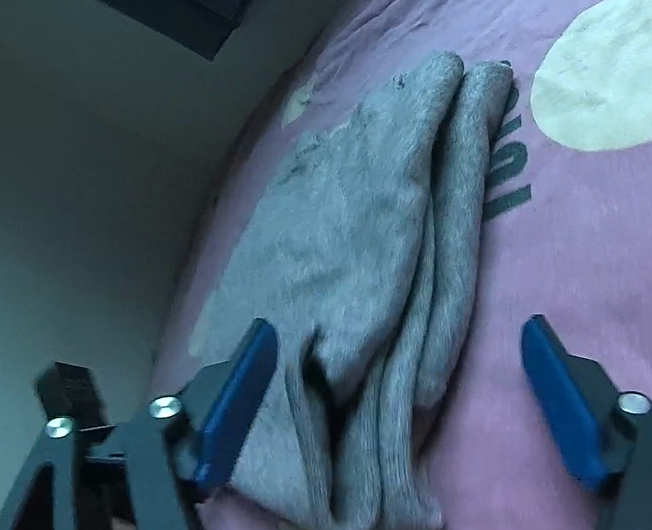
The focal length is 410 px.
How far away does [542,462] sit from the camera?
9.6cm

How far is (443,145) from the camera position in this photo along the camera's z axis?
17.0 cm

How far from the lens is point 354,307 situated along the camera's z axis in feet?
0.501

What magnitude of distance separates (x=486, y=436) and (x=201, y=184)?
1.271 metres

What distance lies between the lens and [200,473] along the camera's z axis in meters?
0.073

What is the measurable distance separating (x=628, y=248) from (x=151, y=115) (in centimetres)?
124.8

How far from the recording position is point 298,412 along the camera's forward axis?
13.1cm

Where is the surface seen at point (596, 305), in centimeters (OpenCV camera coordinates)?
(7.8, 1.4, 10.1)

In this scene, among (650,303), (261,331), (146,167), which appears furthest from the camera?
(146,167)

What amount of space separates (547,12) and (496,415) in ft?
0.651

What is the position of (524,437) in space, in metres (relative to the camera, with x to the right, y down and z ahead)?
(0.057, 0.054, 0.105)

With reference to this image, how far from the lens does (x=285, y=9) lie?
699 millimetres

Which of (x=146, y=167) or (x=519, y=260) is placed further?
(x=146, y=167)

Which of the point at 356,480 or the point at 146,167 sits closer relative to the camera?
the point at 356,480

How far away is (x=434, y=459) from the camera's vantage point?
131 millimetres

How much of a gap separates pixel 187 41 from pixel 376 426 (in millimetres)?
816

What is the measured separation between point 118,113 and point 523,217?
4.296 feet

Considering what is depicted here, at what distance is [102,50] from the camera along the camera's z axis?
896 mm

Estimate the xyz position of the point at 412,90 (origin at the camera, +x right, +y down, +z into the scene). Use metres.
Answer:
(0.043, -0.091, 0.196)

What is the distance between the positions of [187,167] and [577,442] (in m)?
1.340

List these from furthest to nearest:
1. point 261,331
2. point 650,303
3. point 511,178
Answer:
point 511,178 > point 261,331 > point 650,303

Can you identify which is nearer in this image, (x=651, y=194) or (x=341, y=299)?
(x=651, y=194)

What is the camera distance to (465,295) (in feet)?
0.447
